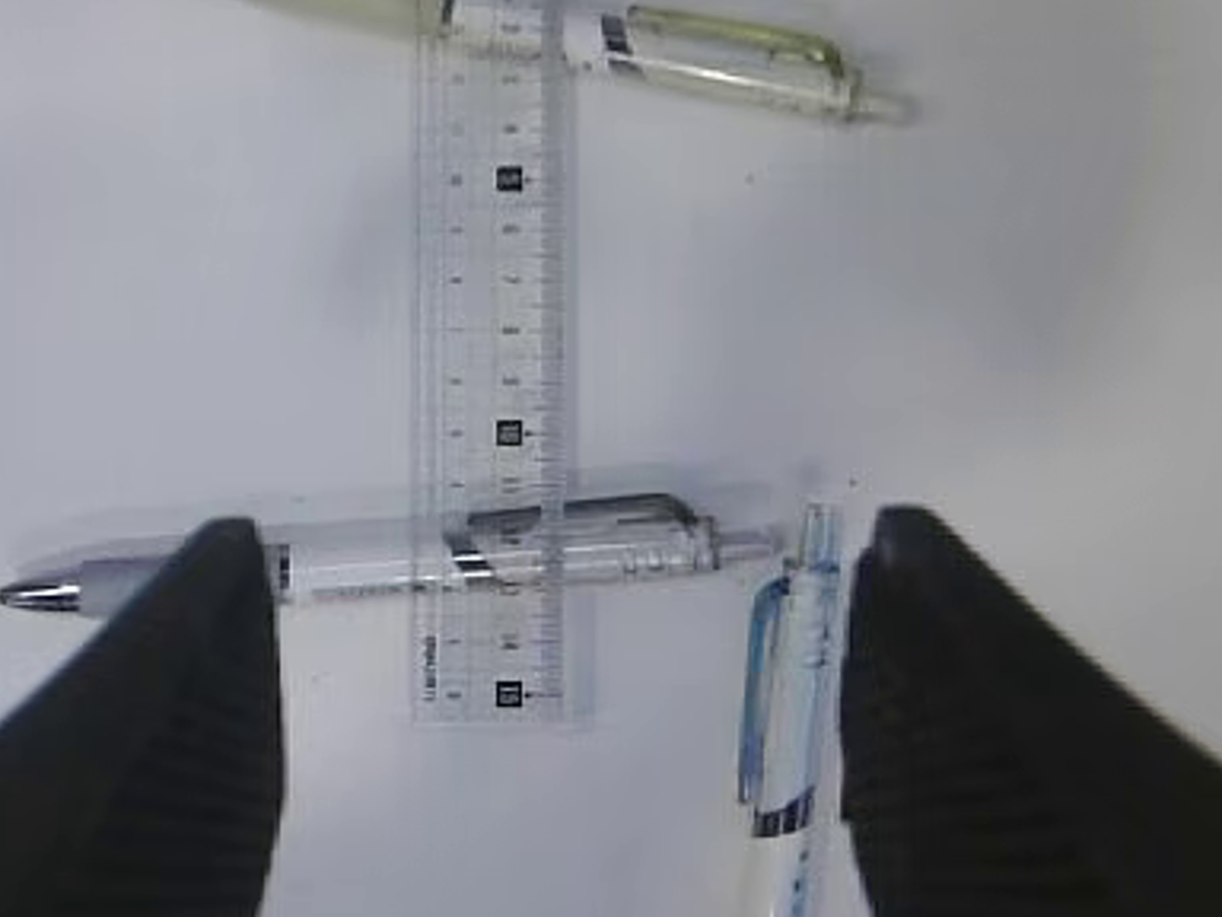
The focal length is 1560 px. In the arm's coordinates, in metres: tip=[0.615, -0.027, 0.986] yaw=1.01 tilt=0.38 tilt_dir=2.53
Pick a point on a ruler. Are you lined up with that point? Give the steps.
Ruler: at (491, 68)
Going straight down, the gripper lands at: (520, 307)
Gap right in the picture ~ -0.006 m
Gap up in the picture ~ 0.048 m
Picture right, in the arm's axes = (cos(yaw), sin(yaw)) = (cos(1.01), sin(1.01)) = (0.532, 0.847)
Picture up, in the arm's axes = (-sin(yaw), cos(yaw)) = (-0.847, 0.532)
Move = gap right * picture right + gap up * picture up = -0.006 * (0.532, 0.847) + 0.048 * (-0.847, 0.532) = (-0.044, 0.020) m
New position = tip + move = (0.615, -0.027) + (-0.044, 0.020) = (0.571, -0.007) m
Distance to move = sqrt((-0.044)**2 + 0.020**2) = 0.048 m
Lined up (within 0.02 m)? 0.048 >= 0.02, so no
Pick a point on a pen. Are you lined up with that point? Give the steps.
Pen: at (669, 49)
Going straight down, the gripper lands at: (520, 307)
Gap right in the picture ~ 0.031 m
Gap up in the picture ~ 0.052 m
Picture right, in the arm's axes = (cos(yaw), sin(yaw)) = (cos(1.01), sin(1.01)) = (0.532, 0.847)
Picture up, in the arm's axes = (-sin(yaw), cos(yaw)) = (-0.847, 0.532)
Move = gap right * picture right + gap up * picture up = 0.031 * (0.532, 0.847) + 0.052 * (-0.847, 0.532) = (-0.028, 0.054) m
New position = tip + move = (0.615, -0.027) + (-0.028, 0.054) = (0.587, 0.027) m
Distance to move = sqrt((-0.028)**2 + 0.054**2) = 0.061 m
Lined up (within 0.02 m)? 0.061 >= 0.02, so no
